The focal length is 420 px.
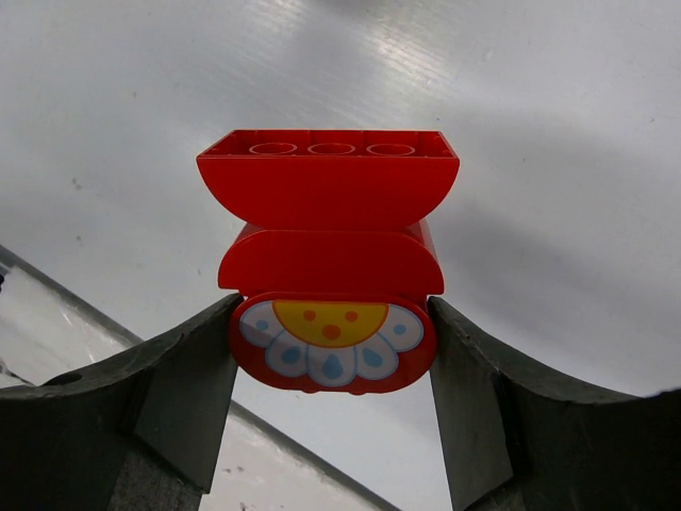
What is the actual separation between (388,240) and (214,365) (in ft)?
0.193

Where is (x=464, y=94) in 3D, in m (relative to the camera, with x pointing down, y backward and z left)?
(-0.086, -0.224, -0.063)

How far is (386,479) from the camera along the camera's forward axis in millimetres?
290

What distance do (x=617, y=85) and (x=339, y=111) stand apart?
0.144 meters

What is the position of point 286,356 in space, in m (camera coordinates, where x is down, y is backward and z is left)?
(0.031, -0.125, 0.019)

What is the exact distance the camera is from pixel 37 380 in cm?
35.1

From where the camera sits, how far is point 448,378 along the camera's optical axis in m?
0.111

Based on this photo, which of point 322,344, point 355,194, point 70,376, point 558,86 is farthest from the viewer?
point 558,86

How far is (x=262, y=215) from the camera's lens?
0.351 feet

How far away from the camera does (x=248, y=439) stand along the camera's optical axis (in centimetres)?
30.7

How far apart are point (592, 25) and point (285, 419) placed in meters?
0.302

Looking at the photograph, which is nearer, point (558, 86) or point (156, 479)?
point (156, 479)

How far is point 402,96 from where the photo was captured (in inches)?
9.15

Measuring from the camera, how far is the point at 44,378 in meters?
0.349

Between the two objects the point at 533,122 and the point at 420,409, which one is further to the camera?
the point at 420,409

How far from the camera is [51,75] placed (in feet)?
0.943

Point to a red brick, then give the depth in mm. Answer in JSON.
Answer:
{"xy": [330, 218], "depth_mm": 107}

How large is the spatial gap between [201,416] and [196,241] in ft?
0.654
